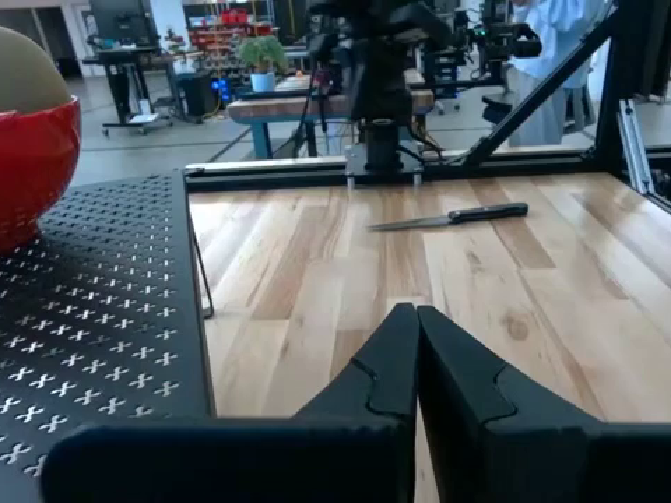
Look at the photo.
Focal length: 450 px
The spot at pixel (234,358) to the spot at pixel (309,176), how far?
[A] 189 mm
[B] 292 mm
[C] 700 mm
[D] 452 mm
D
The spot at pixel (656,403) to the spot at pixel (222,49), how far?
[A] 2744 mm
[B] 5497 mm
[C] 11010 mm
B
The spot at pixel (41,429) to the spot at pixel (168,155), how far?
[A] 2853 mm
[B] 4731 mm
B
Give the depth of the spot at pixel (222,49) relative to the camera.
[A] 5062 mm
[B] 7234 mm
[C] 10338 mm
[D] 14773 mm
A
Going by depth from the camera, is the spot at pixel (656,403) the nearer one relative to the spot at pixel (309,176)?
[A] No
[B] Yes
B
